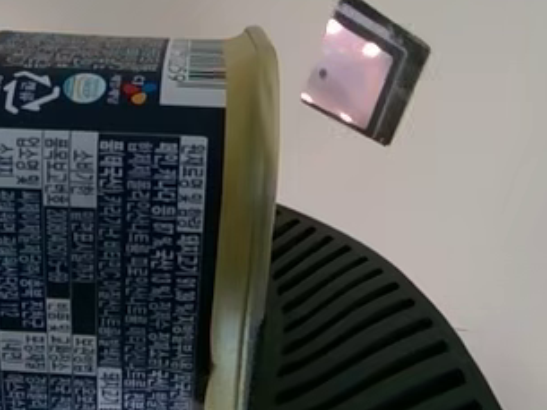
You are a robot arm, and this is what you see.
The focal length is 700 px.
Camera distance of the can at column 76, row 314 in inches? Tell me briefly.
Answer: 3.8 inches, roughly.
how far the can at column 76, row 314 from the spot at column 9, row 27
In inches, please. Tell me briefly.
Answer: About 6.4 inches apart.
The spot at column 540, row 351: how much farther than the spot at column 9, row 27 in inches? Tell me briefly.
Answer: Around 9.4 inches, I think.
